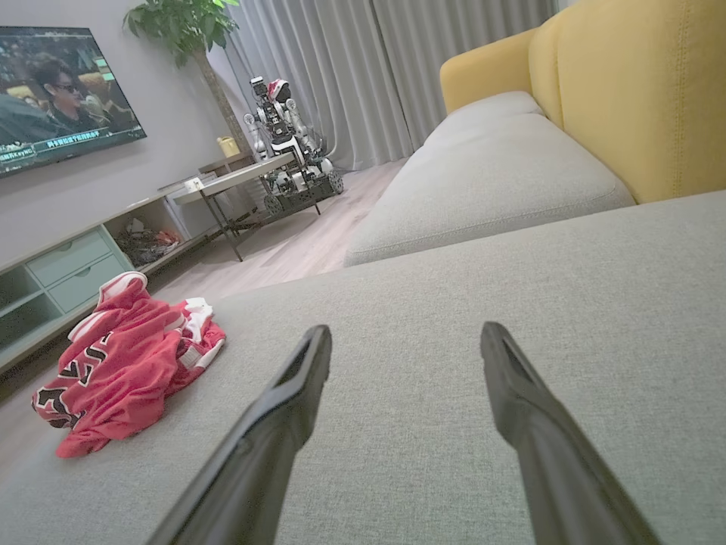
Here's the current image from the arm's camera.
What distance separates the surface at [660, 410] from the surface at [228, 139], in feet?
11.6
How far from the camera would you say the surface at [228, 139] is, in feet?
10.7
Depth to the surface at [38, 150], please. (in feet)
7.4
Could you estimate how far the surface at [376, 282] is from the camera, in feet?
1.6
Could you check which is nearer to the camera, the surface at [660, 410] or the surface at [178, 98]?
surface at [660, 410]
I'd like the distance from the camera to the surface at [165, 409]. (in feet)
1.3
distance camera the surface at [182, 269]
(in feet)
9.1
